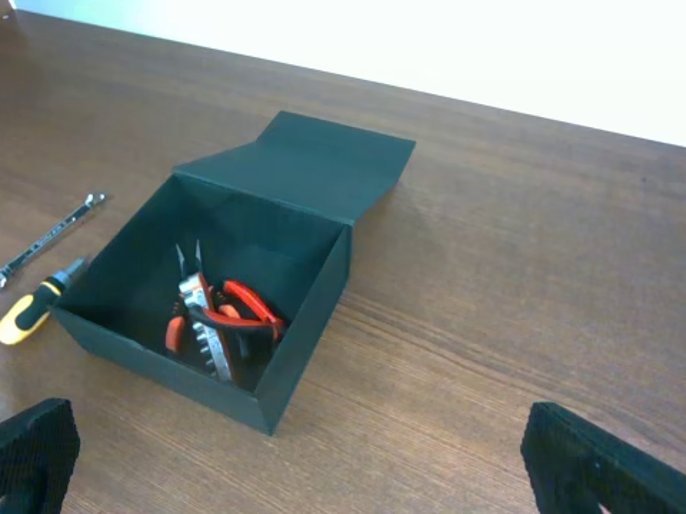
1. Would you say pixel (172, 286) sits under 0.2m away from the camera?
no
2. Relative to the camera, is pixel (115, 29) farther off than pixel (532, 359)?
yes
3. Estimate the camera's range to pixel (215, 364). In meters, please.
around 0.400m
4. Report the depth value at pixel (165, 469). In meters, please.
around 0.363m
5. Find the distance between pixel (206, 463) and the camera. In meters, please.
around 0.366m
